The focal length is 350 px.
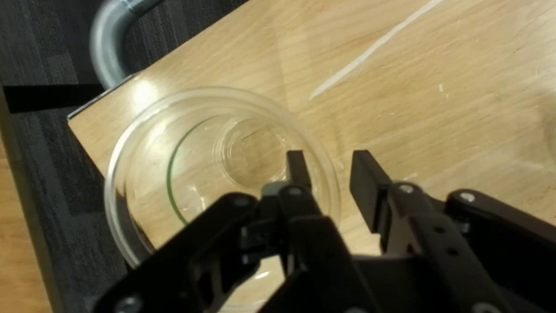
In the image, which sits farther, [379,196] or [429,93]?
[429,93]

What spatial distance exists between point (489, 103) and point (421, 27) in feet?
0.21

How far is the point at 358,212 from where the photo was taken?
0.821 feet

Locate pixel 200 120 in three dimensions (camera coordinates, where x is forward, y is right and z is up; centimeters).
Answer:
(24.6, -5.4, 2.5)

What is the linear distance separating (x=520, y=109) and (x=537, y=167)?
0.135 feet

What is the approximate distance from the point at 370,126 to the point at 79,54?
4.029ft

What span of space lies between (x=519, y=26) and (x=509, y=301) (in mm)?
201

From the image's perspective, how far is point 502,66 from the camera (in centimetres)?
21.9

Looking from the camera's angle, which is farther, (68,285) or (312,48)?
(68,285)

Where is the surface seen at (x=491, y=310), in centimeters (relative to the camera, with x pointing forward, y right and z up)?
(6.8, 4.1, -3.0)

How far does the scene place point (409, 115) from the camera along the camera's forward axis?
0.23 metres

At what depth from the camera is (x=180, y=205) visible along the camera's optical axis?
26.2 cm

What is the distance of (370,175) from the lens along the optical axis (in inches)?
5.71

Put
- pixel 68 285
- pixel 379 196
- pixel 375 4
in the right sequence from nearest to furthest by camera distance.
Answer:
pixel 379 196 → pixel 375 4 → pixel 68 285

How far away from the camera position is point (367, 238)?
25.3 cm

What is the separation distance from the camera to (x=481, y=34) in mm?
217

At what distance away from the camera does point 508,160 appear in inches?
9.12

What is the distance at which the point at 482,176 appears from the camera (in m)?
0.24

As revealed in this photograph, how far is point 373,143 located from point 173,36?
1045mm

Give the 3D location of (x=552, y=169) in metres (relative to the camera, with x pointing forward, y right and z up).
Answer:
(0.230, 0.180, -0.009)

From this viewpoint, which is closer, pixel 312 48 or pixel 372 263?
pixel 372 263

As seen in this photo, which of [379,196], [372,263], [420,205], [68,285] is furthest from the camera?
[68,285]

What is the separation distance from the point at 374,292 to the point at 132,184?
0.22m
